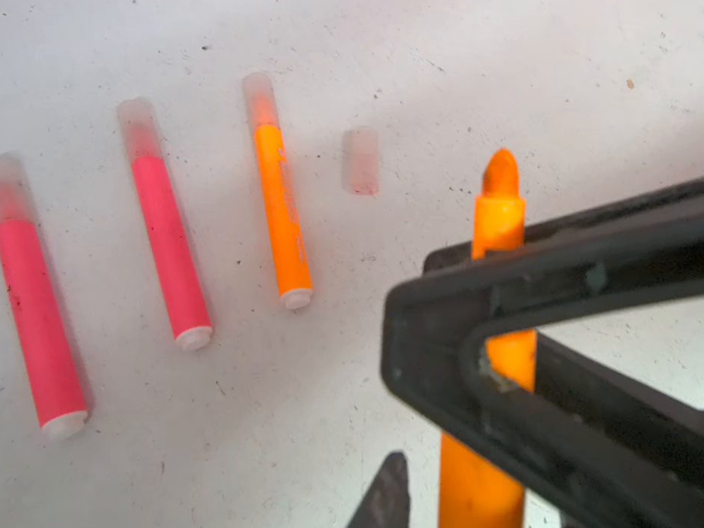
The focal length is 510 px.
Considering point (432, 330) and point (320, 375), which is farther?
point (320, 375)

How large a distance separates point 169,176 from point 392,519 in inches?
10.07

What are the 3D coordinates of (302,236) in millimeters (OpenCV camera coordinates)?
(-23, -15, 290)

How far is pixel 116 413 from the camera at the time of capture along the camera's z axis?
0.869 ft

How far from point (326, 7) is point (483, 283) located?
12.79 inches

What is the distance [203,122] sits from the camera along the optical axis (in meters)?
0.317

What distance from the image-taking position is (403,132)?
0.311 m

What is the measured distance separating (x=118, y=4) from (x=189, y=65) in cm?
6.4

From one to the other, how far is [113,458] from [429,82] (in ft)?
0.804

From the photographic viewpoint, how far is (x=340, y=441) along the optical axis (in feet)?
0.837

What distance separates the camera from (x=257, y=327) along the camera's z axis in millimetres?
275

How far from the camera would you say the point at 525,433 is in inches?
2.82

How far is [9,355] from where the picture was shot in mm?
276

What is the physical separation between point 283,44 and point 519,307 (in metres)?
0.308

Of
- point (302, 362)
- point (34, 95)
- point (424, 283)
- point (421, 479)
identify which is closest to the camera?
point (424, 283)

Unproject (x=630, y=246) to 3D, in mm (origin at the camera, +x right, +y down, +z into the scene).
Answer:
(35, -2, 57)

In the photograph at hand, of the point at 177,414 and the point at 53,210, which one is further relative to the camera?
the point at 53,210

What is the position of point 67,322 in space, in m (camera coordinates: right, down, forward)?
(-0.124, 0.022, 0.280)

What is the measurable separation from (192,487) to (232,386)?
0.039 metres

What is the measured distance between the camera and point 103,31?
13.39 inches

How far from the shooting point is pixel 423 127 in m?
0.312

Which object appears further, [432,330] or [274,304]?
[274,304]

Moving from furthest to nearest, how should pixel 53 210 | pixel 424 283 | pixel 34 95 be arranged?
pixel 34 95
pixel 53 210
pixel 424 283
